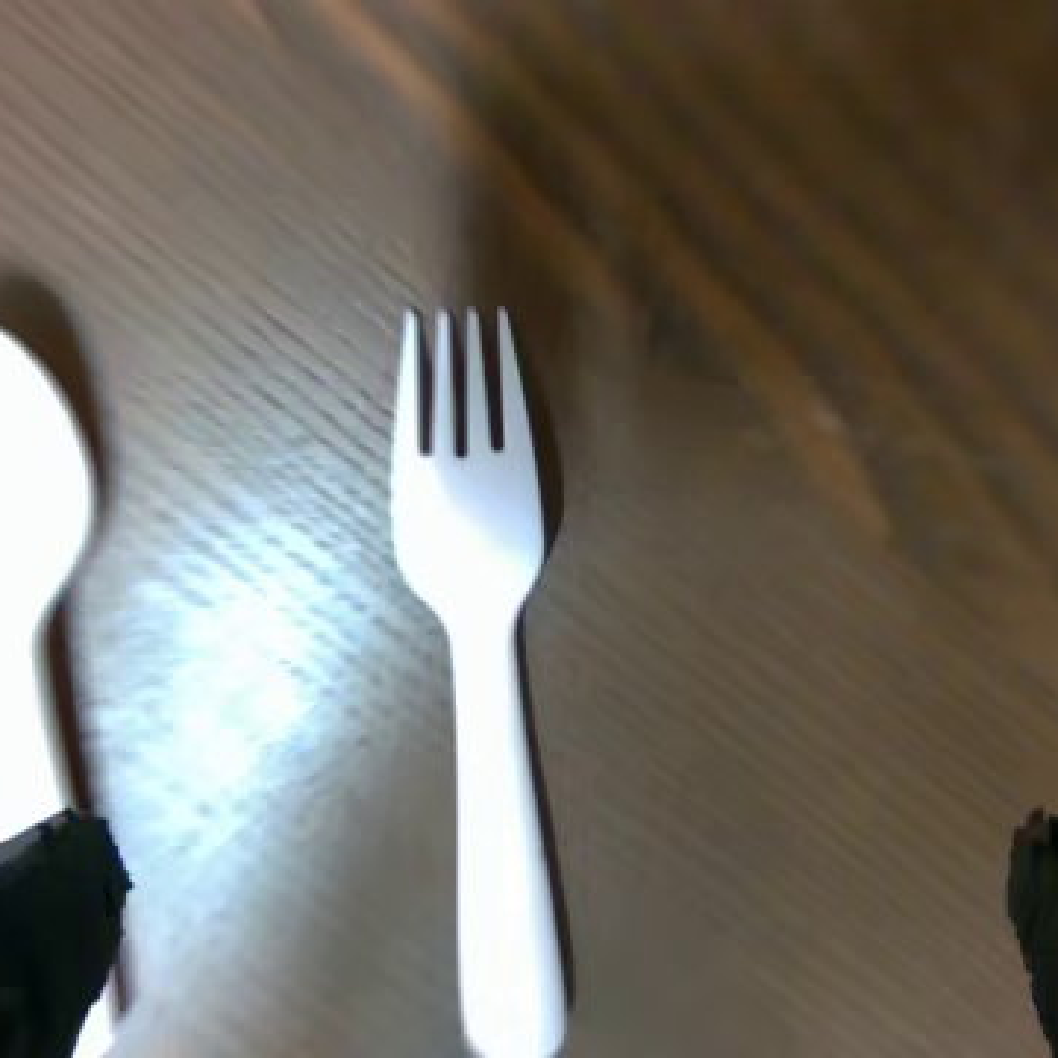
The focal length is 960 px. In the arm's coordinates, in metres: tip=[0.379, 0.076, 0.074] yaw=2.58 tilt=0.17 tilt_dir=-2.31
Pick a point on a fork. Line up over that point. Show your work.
Fork: at (468, 501)
Where the gripper would land: (539, 585)
Gap right in the image ≈ -0.012 m
Gap up in the image ≈ 0.016 m
Image right, in the arm's axes = (cos(yaw), sin(yaw)) = (cos(2.58), sin(2.58)) = (-0.846, 0.533)
Image up, in the arm's axes = (-sin(yaw), cos(yaw)) = (-0.533, -0.846)
Move = gap right × image right + gap up × image up = -0.012 × (-0.846, 0.533) + 0.016 × (-0.533, -0.846) = (0.002, -0.020) m
New position = tip + move = (0.379, 0.076) + (0.002, -0.020) = (0.381, 0.056) m
Length of the move = √(0.002² + (-0.020)²) = 0.02010 m
Lined up to begin with (within 0.02 m)? 0.02010 ≥ 0.02, so no
